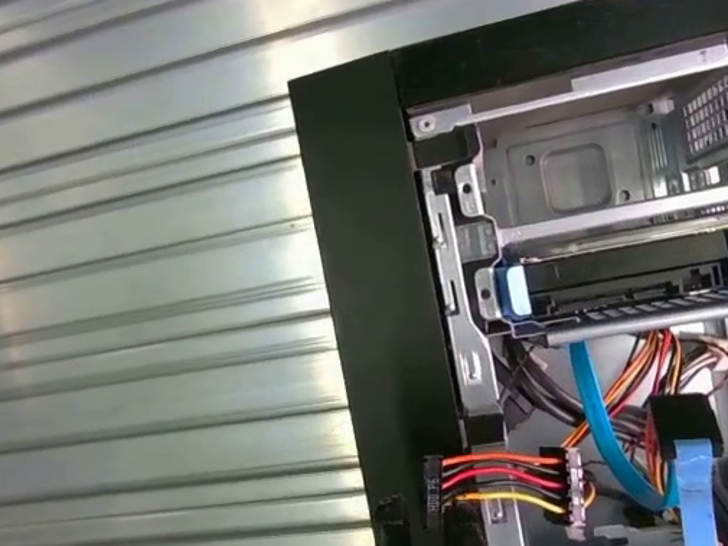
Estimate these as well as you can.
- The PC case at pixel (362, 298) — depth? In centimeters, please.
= 18.7
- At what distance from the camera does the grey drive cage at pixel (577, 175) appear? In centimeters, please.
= 33.2
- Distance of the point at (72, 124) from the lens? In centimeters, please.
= 40.6
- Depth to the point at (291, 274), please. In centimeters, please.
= 37.7
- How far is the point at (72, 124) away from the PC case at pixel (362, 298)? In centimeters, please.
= 32.1
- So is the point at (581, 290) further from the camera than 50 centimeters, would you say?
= no
